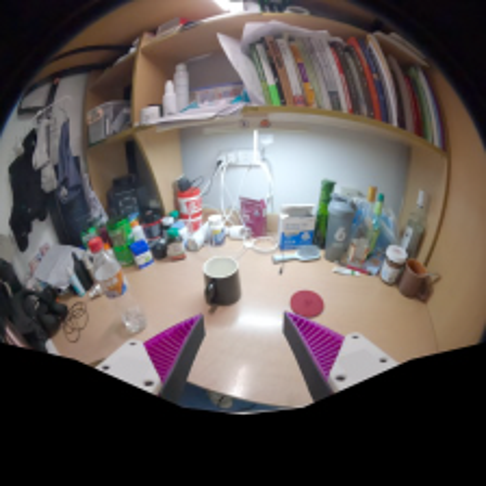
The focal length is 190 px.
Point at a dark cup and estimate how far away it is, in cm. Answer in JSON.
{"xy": [222, 278], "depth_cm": 43.4}
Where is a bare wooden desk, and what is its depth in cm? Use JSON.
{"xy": [244, 326], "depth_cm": 42.3}
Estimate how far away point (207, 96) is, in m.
0.553
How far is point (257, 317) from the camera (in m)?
0.446
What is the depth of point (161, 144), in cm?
61.4
